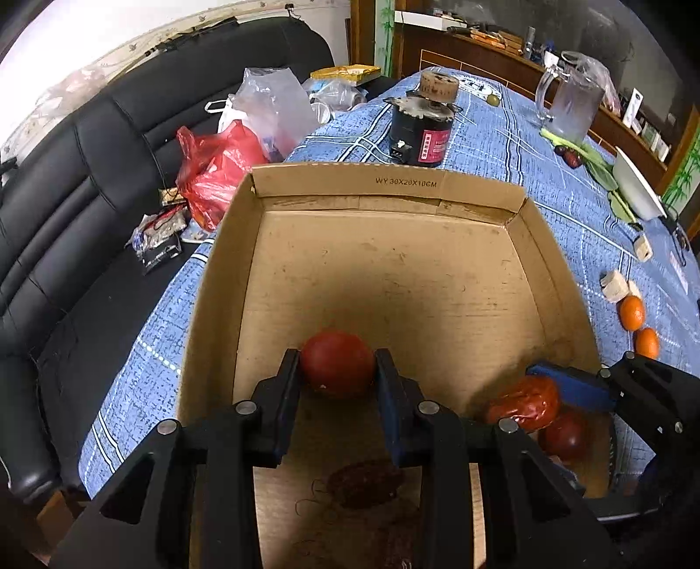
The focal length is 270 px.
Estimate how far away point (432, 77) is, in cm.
15.7
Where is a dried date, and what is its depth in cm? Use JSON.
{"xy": [365, 482], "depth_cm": 8.8}
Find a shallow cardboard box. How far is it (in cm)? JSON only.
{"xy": [394, 188], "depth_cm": 16.4}
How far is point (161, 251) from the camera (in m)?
0.574
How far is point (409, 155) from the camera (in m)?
0.216
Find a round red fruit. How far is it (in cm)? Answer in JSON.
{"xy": [338, 363], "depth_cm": 10.1}
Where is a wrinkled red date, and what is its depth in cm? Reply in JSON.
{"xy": [523, 405], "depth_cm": 9.4}
